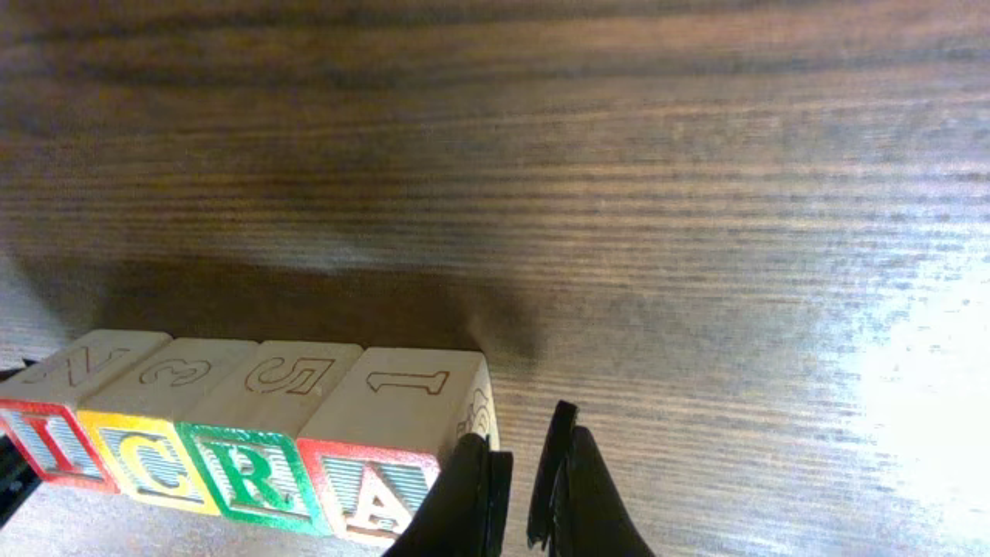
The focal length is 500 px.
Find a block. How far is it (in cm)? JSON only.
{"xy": [129, 415], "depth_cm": 10.7}
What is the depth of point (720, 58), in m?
0.075
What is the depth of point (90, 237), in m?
0.130
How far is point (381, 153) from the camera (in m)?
0.097
